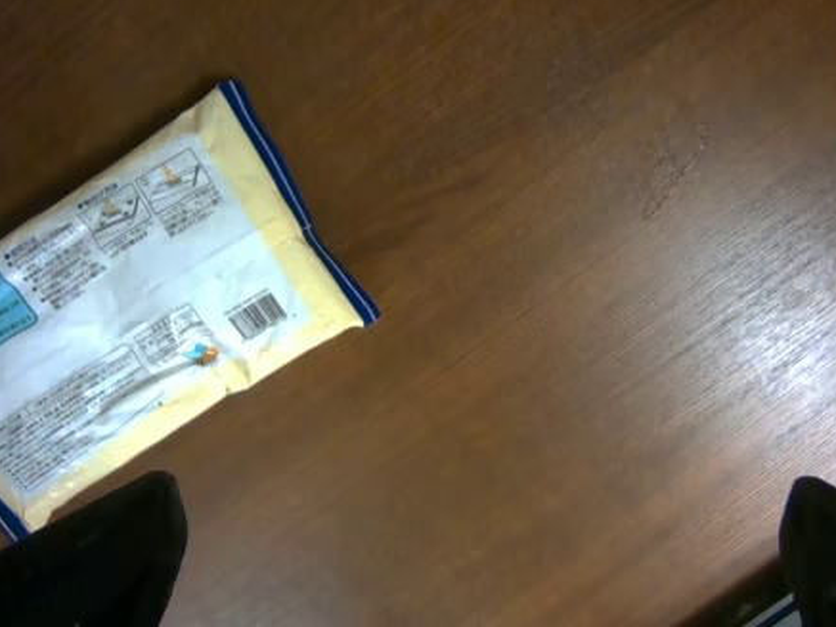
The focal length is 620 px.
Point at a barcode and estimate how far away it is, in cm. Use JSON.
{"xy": [263, 312], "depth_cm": 31.0}
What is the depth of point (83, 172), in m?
0.32
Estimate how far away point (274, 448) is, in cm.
35.5
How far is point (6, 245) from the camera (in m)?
0.30
